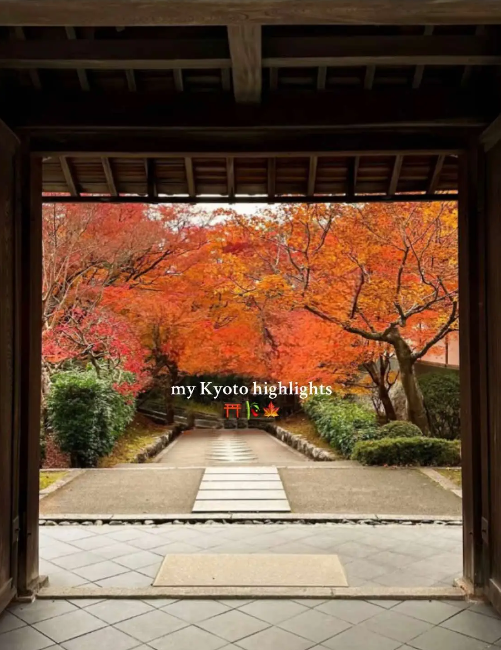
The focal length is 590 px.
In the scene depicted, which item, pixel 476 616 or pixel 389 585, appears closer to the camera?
pixel 476 616

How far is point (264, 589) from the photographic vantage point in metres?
3.71

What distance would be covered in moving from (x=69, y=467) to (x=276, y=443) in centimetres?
620

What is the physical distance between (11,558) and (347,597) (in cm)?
201

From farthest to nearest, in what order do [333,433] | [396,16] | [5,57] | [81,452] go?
[333,433], [81,452], [5,57], [396,16]

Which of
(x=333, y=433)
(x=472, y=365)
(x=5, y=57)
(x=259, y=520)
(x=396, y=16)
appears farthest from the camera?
(x=333, y=433)

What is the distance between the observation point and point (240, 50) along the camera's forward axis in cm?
292

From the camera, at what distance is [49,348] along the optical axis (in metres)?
10.1

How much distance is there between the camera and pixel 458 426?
12374 mm

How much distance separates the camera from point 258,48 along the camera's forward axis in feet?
9.55

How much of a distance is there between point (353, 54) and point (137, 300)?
9.14 m

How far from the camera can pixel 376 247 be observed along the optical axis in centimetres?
996

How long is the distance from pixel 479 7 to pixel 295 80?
1353 millimetres

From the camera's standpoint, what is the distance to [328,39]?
3110mm

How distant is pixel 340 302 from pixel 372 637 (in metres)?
7.71

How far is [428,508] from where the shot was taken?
648 cm

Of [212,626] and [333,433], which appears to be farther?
[333,433]

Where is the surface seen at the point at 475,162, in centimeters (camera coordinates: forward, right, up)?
(368, 141, 102)

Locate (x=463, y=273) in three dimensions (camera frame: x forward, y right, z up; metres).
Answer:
(3.75, 1.35, 0.33)

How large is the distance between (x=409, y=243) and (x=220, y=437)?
8.20 metres

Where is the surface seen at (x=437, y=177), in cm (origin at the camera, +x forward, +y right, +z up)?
(439, 139, 110)

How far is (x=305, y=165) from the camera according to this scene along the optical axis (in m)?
4.30

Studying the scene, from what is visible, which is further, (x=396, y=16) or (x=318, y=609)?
(x=318, y=609)
